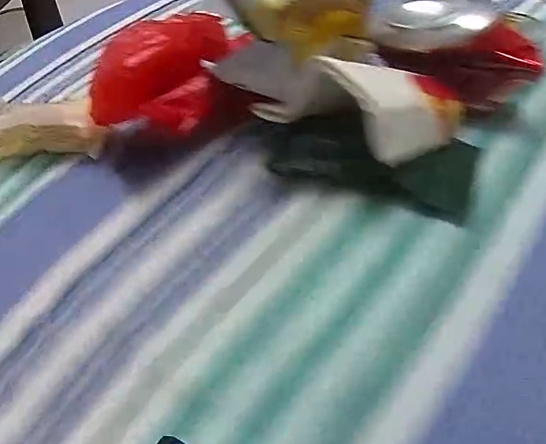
How far is the point at (353,366) from where the picture was taken?
A: 5.3 inches B: 10.4 inches C: 2.7 inches
A

How far into the scene is the point at (476,268), counting from the camera?
A: 6.1 inches B: 12.9 inches C: 58.2 inches D: 27.4 inches
A

Are the camera and the point at (115,154) separated by more than 6 inches?
A: No B: Yes
B

What distance separates the point at (158,223) from the camera?
A: 2.3 inches B: 7.4 inches C: 1.3 inches D: 4.1 inches
B

